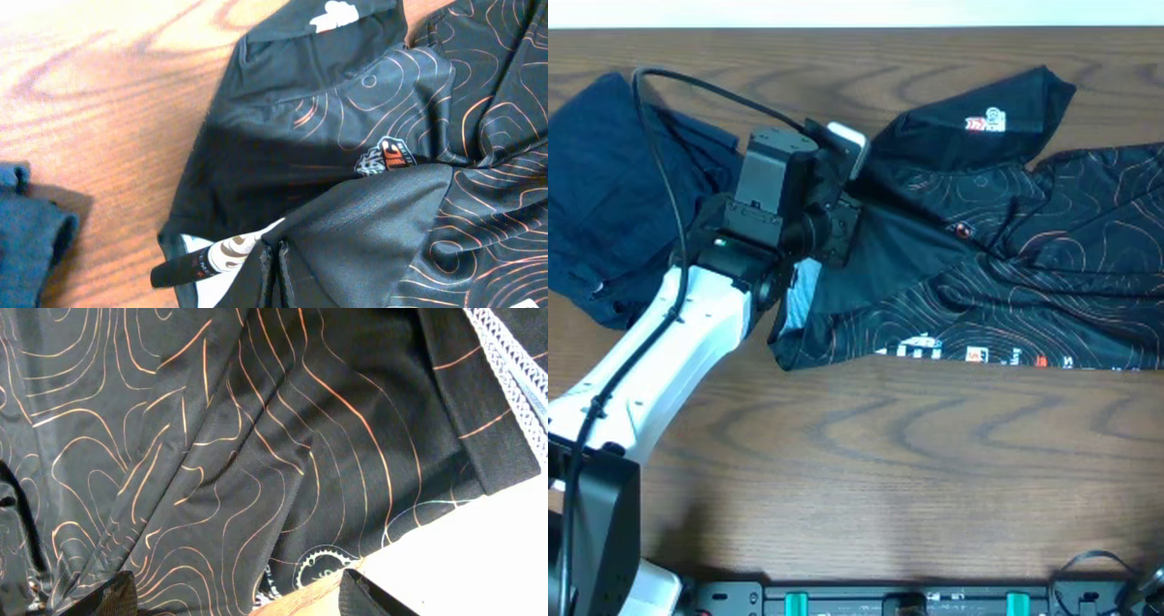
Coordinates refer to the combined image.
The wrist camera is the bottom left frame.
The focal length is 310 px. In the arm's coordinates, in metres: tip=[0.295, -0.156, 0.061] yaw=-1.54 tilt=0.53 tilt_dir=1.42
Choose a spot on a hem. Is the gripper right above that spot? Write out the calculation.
Hem: at (505, 384)
Where the gripper would land: (310, 508)
Error right in the image ≈ 0.060 m
Error up in the image ≈ 0.060 m
Image right, in the arm's axes = (cos(yaw), sin(yaw)) = (cos(-1.54), sin(-1.54)) = (0.031, -1.000)
Image up, in the arm's axes = (-sin(yaw), cos(yaw)) = (1.000, 0.031)
Move = error right × image right + error up × image up = 0.060 × (0.031, -1.000) + 0.060 × (1.000, 0.031) = (0.062, -0.058) m
Goal = tip + move = (0.295, -0.156) + (0.062, -0.058) = (0.357, -0.214) m
Length of the move = √(0.062² + (-0.058)²) = 0.085 m
Lined up (within 0.02 m)? 0.085 ≥ 0.02, so no
